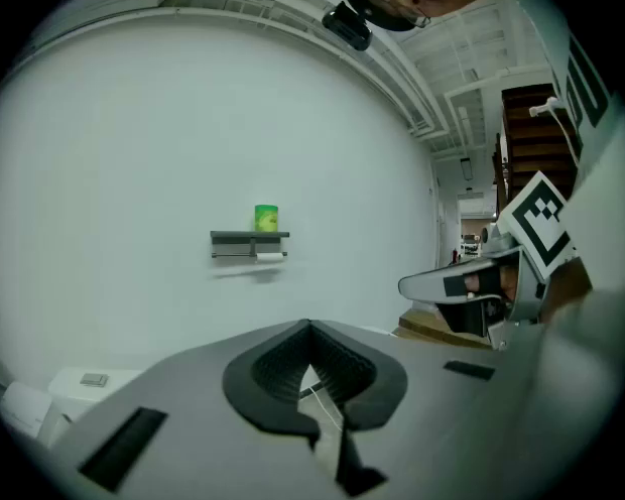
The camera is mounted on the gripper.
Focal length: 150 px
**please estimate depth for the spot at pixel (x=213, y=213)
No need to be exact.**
About 51 centimeters.

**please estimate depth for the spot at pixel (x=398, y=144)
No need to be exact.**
About 134 centimeters.

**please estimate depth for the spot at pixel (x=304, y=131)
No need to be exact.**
About 72 centimeters.

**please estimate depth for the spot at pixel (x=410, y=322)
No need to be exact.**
About 129 centimeters.

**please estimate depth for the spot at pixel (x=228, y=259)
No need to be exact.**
About 55 centimeters.

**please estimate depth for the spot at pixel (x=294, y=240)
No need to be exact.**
About 71 centimeters.

